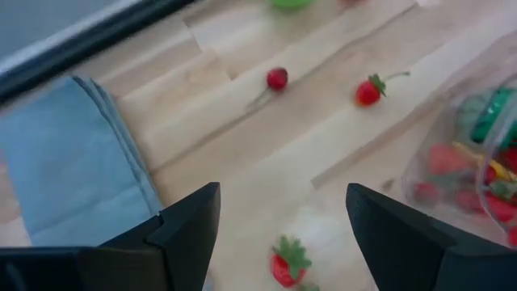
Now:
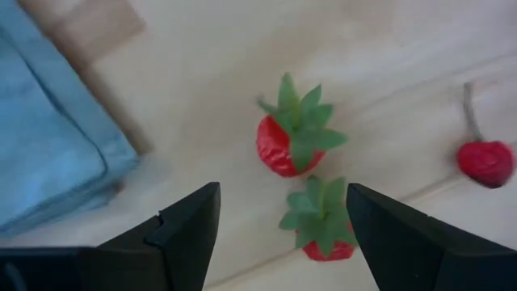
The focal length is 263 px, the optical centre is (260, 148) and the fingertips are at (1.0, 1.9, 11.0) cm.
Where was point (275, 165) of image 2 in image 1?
[283, 278]
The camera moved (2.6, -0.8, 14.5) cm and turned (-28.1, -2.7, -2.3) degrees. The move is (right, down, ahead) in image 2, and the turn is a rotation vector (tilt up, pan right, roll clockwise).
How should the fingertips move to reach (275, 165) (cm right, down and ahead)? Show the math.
Match in image 1: (283, 278)
Lens distortion: small, but the shift is too small to rely on once the turn is undone
Estimated depth ~ 10.9 cm
Right of the camera = (x - centre x) * depth / focal length = (275 - 260) * 10.9 / 263 = 0.6 cm
Down from the camera = (y - centre y) * depth / focal length = (165 - 148) * 10.9 / 263 = 0.7 cm
Offset = (right, down, depth) - fingertips = (0.6, 0.7, 10.9) - (1.0, 1.9, 11.0) = (-0.4, -1.2, -0.1) cm
Between the fingers? maybe
